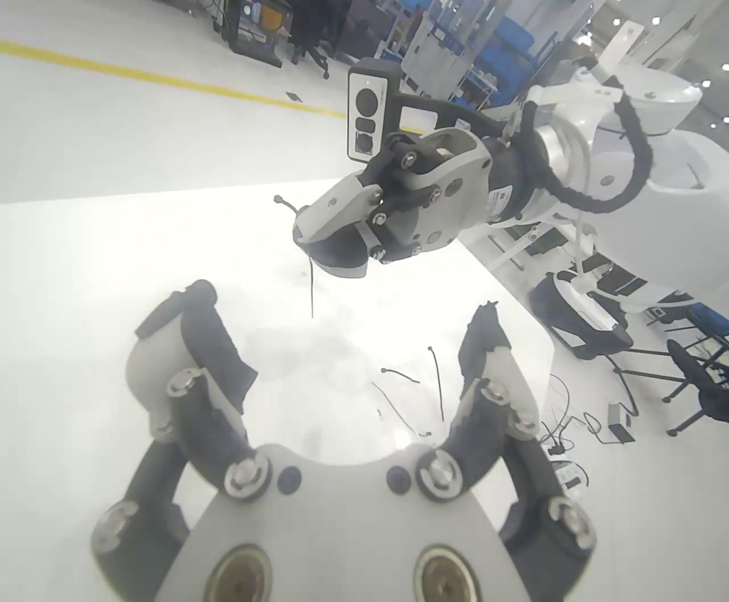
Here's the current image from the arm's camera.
Find the difference in distance from the camera, pixel x=425, y=53 versus pixel x=134, y=16. Measure in cm.
Answer:
245.9 centimetres.
Tell me if pixel x=408, y=31 is beyond 210 centimetres from the camera.
Answer:
Yes.
How distant is pixel x=408, y=31 from pixel x=517, y=405 in cm?
Answer:
611.0 centimetres.
What's the distance to pixel x=405, y=416 from the camera position in cm?
Answer:
31.3 centimetres.
What distance separates pixel x=425, y=53 from pixel x=55, y=145 in cm?
Answer:
530.7 centimetres.
Which is nearer to us in this shot, pixel x=517, y=405 or pixel x=55, y=145?
Answer:
Pixel x=517, y=405.
Pixel x=293, y=381 — depth in cm?
Answer:
27.4 centimetres.
